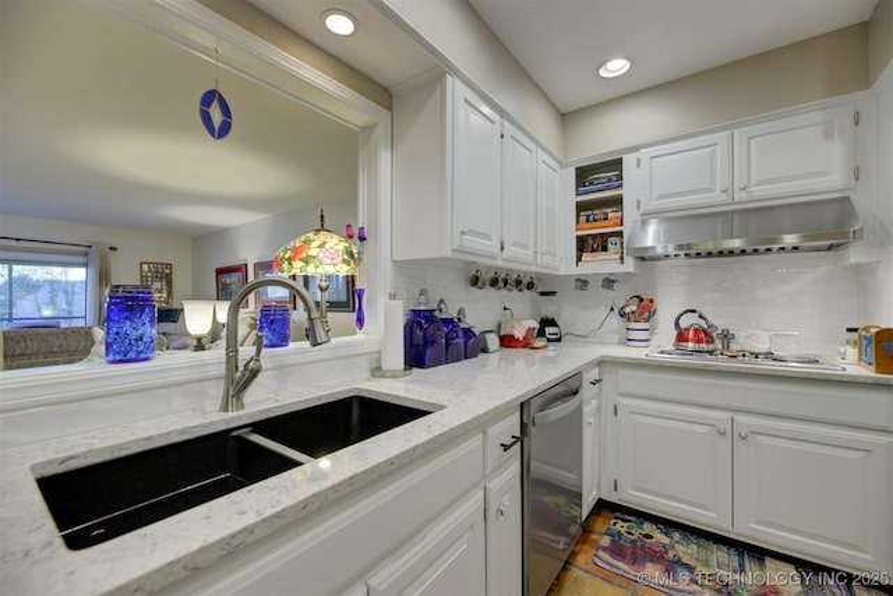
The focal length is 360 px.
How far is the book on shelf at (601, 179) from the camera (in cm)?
251.2
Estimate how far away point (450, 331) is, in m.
1.808
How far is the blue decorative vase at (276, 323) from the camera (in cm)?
138.0
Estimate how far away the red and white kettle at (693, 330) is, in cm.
208.8
